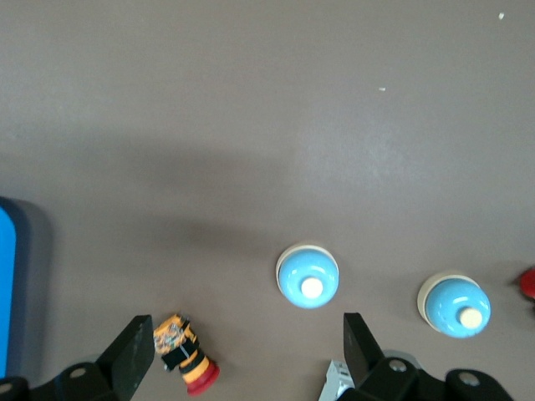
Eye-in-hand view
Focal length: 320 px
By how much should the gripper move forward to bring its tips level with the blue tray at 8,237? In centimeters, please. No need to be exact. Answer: 14 cm
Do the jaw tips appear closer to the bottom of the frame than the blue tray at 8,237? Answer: Yes
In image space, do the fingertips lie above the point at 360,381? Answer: Yes
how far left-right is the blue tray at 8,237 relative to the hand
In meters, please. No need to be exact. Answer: Left 0.23 m
